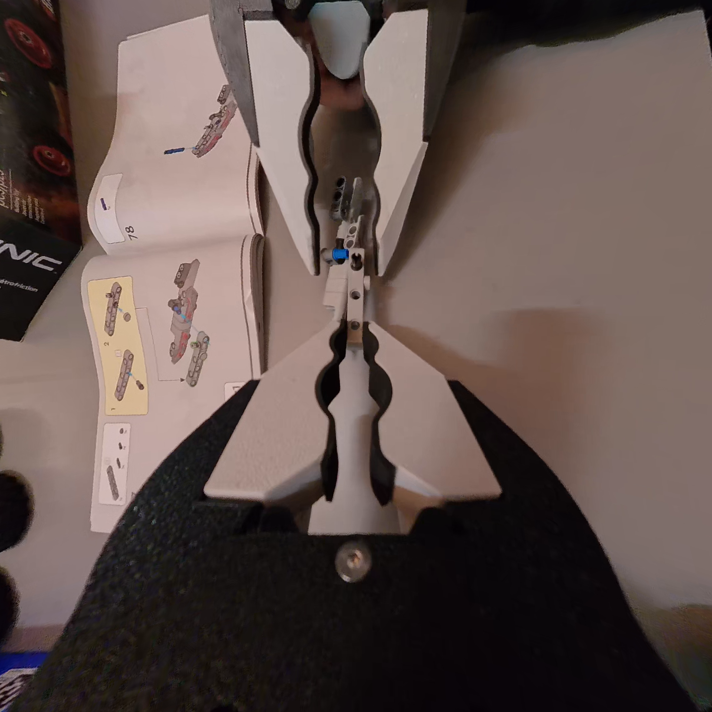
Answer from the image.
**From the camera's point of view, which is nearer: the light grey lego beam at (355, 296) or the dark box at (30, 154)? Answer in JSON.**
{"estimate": "light grey lego beam"}

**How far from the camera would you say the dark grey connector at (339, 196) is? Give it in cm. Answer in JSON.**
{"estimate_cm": 16.9}

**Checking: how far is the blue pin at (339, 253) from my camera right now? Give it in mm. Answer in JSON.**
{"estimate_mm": 159}

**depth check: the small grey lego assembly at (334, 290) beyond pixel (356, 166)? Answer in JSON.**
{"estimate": false}

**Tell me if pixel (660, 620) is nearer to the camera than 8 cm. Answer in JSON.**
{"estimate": false}

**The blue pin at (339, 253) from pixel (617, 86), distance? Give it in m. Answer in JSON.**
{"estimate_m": 0.189}

